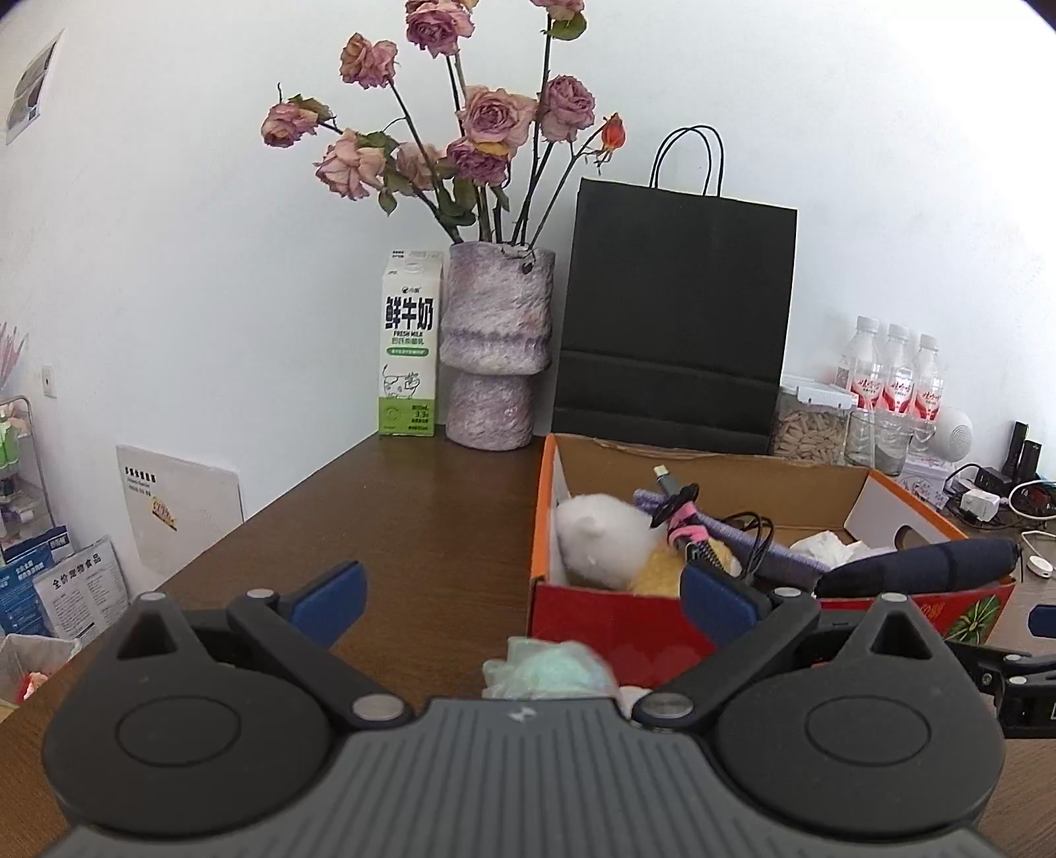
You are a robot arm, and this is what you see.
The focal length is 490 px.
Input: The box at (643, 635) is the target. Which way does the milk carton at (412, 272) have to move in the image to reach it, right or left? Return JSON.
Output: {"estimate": "right"}
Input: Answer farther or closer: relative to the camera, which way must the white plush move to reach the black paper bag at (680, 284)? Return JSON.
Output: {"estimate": "farther"}
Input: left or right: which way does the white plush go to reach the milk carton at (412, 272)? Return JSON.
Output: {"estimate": "left"}
